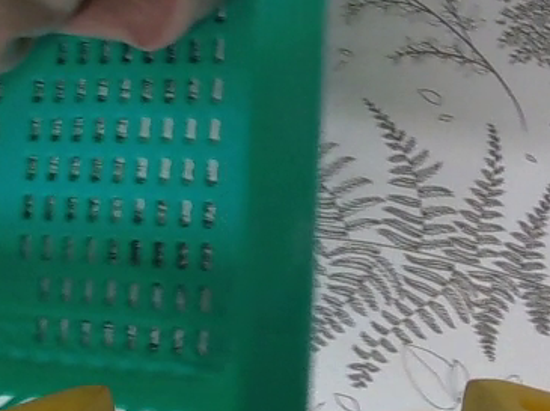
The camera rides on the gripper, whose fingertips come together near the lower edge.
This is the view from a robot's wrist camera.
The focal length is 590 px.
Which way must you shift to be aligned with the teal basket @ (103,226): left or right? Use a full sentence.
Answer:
Relative to the end effector, the teal basket @ (103,226) falls on the left.
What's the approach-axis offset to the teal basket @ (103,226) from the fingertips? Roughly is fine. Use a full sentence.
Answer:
Counting only the direction the gripper points, the teal basket @ (103,226) is ahead of the jaw tips by 9 cm.
